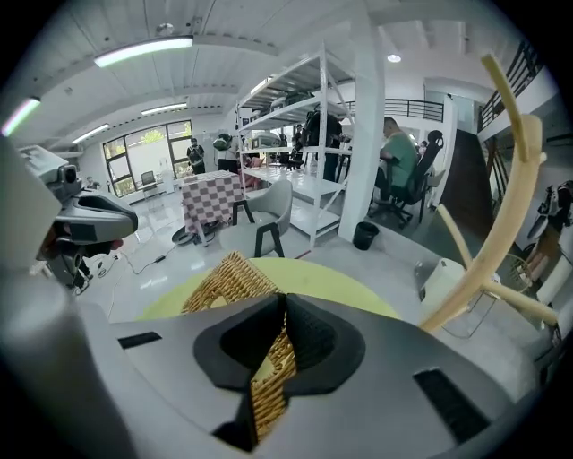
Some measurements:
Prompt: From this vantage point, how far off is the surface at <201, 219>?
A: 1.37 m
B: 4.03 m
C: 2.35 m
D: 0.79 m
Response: A

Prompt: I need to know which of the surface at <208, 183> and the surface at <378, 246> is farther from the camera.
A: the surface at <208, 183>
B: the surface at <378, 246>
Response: B

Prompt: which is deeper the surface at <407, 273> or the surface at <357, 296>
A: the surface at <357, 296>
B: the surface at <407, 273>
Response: B

